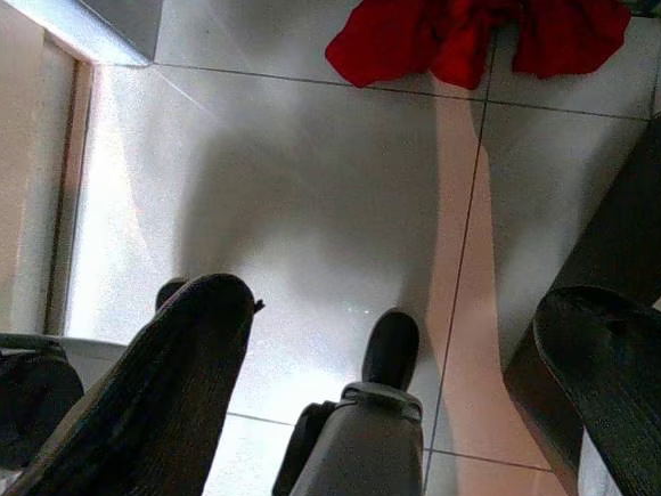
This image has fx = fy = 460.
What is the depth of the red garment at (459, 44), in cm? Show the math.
Actual span ≈ 37.5 cm
Opposite edges: (329, 44), (621, 44)
Span in the image = 621 - 329 = 292 px
Distance = focal length * actual span / span in the image = 460 * 37.5 / 292 = 59.1 cm
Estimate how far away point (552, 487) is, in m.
0.624
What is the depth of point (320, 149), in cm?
63.6
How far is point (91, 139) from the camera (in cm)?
67.0
